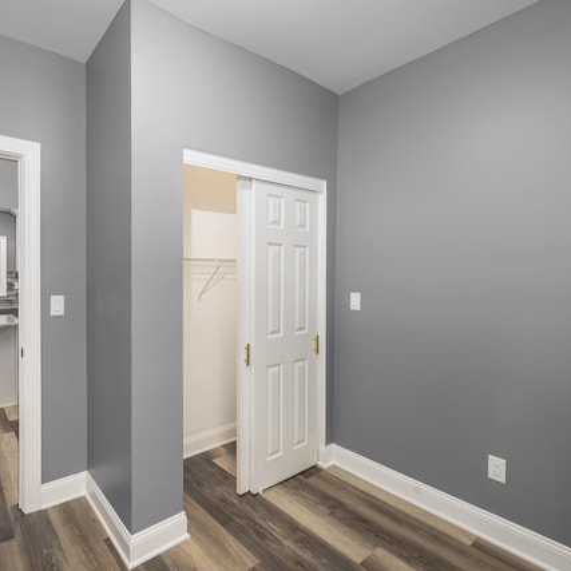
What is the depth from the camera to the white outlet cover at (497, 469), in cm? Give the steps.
Opposite edges: (496, 456), (496, 482)
Physical span across the view ≈ 14.5 cm
Span in the image = 482 - 456 = 26 px
Focal length ≈ 360 px
Depth = focal length × physical span / span in the image = 360 × 14.5 / 26 = 200.8 cm
